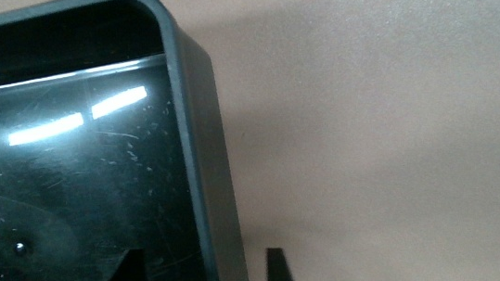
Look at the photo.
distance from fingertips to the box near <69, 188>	11.3 cm
